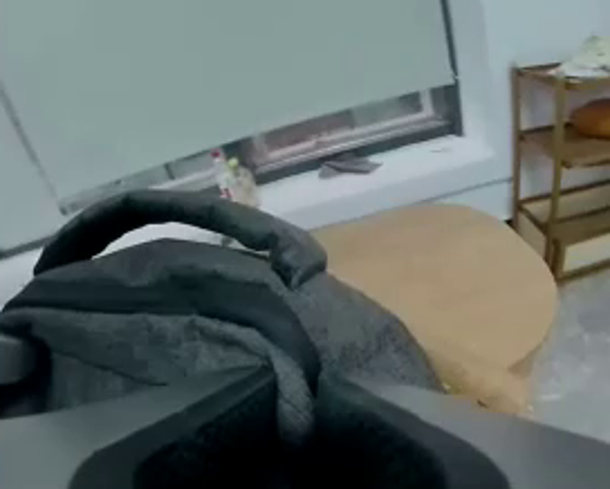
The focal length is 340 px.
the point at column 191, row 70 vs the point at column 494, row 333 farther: The point at column 191, row 70.
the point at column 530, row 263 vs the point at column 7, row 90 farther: The point at column 7, row 90.
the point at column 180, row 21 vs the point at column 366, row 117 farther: The point at column 366, row 117.
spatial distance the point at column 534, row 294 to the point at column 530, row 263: 9.9 cm.
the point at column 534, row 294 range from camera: 62.6 cm.
